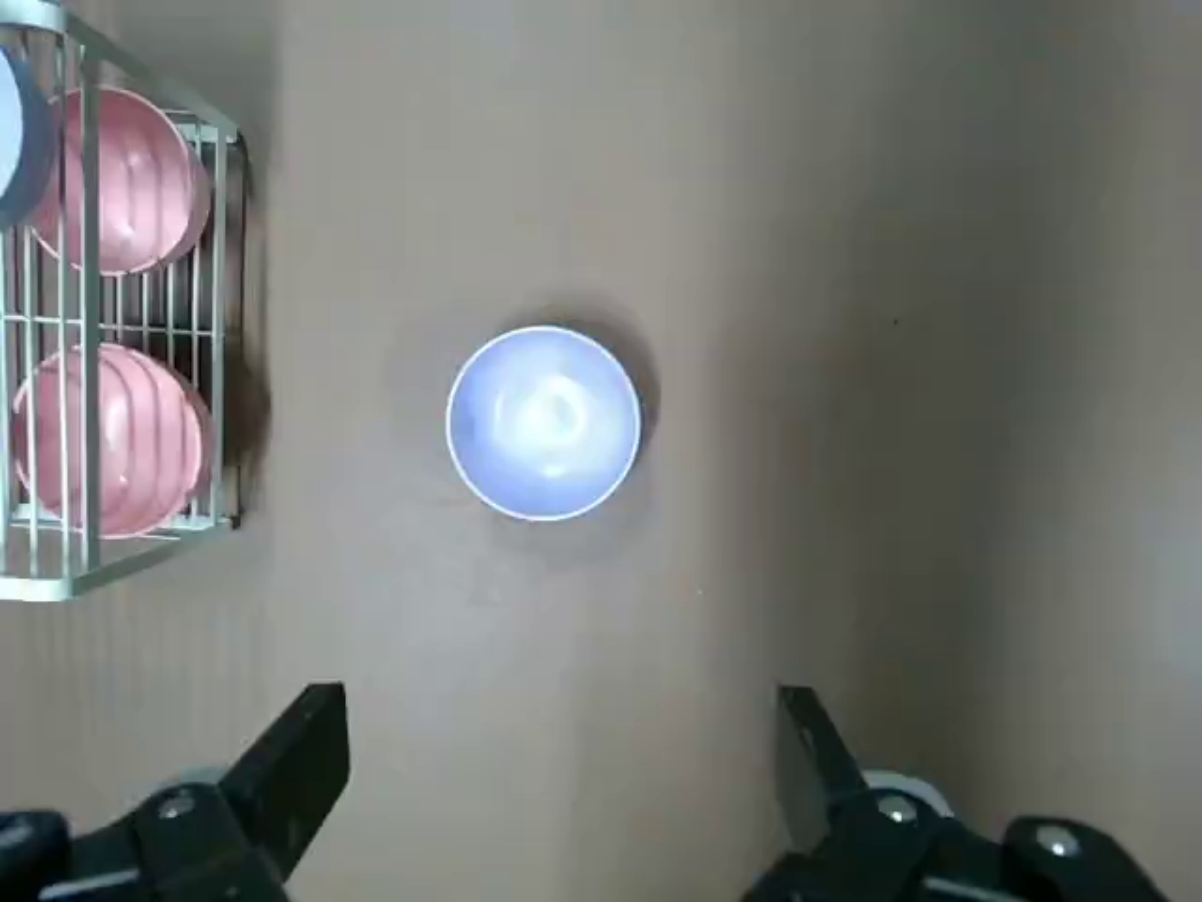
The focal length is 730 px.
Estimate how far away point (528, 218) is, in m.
0.543
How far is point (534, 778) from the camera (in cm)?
58.5
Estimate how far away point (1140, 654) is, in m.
0.565
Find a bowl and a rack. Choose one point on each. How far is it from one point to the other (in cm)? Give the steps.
Bowl: at (545, 421), depth ≈ 55.0 cm
Rack: at (169, 311), depth ≈ 54.5 cm
Gap in the image plane ≈ 29.5 cm
Depth gap = 55.0 − 54.5 = 0.5 cm
Straight-line distance = √(gap in the image plane² + depth gap²) = √(29.5² + 0.5²) = 29.5 cm
